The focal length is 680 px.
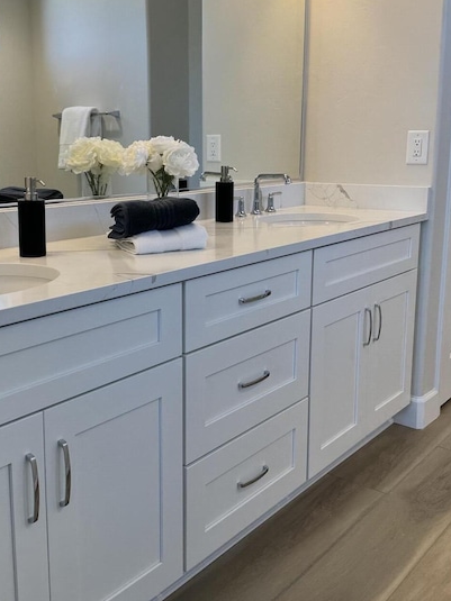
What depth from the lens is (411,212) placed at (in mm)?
2524

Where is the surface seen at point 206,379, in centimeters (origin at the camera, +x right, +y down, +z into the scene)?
(-5, 18, 158)

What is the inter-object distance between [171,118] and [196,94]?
0.55 ft

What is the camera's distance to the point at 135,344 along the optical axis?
4.49 ft

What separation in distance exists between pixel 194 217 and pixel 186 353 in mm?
423

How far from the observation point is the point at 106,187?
1945 mm

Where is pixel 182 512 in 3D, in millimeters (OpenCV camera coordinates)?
(-99, 485, 1585)

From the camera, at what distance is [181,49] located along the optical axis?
2154mm

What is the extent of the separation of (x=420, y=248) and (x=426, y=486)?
85cm

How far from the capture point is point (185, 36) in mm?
2164

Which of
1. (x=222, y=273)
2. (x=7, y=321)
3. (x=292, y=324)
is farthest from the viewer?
(x=292, y=324)

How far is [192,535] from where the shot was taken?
1.63 meters

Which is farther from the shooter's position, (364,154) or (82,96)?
(364,154)

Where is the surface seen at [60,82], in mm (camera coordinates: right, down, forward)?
(-435, -575, 1744)

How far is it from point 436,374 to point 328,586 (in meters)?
1.24

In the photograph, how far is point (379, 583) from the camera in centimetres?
182

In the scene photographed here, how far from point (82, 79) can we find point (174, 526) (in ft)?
3.84

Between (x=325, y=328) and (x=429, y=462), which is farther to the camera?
(x=429, y=462)

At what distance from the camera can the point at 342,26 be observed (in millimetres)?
2605

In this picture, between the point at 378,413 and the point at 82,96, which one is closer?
the point at 82,96

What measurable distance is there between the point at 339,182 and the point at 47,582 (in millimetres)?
1942

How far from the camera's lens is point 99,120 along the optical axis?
6.14 ft

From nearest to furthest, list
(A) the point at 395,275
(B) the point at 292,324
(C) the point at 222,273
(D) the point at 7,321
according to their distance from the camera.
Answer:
(D) the point at 7,321 < (C) the point at 222,273 < (B) the point at 292,324 < (A) the point at 395,275
